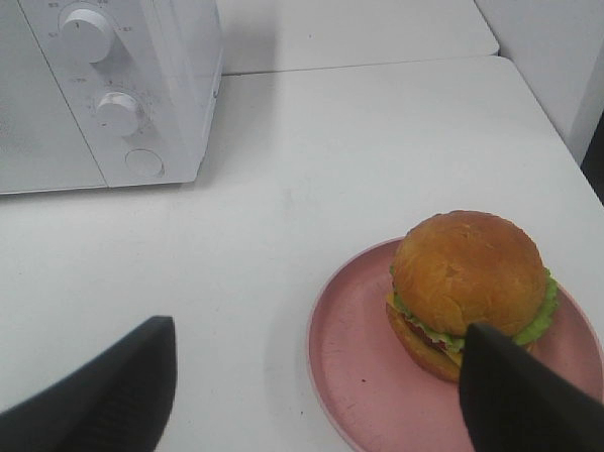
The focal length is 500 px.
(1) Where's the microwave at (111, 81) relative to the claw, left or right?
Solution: Left.
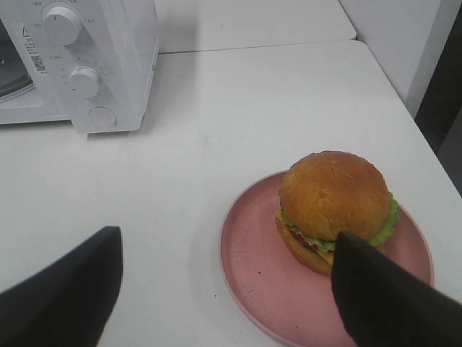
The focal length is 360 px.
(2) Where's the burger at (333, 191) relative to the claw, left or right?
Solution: Right.
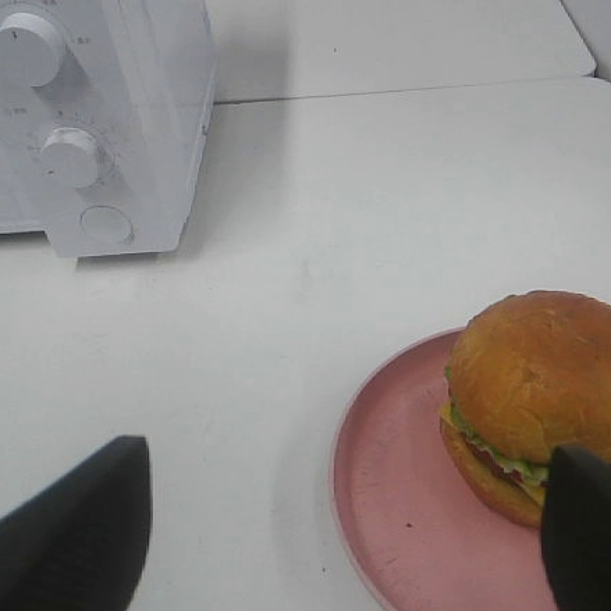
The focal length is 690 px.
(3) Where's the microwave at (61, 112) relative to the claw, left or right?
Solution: Left.
